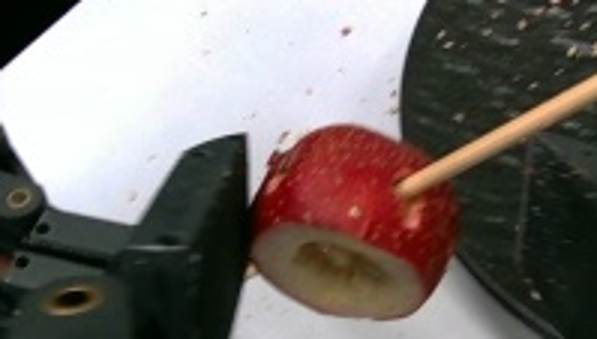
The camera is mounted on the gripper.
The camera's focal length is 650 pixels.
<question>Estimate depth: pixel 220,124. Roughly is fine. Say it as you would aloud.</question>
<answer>twenty-eight centimetres</answer>
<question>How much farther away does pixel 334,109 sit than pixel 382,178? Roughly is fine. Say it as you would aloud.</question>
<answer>fourteen centimetres</answer>
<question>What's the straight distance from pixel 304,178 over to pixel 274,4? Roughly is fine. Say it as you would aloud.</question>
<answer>twenty-three centimetres</answer>
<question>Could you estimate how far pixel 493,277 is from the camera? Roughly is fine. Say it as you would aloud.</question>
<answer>fourteen centimetres</answer>
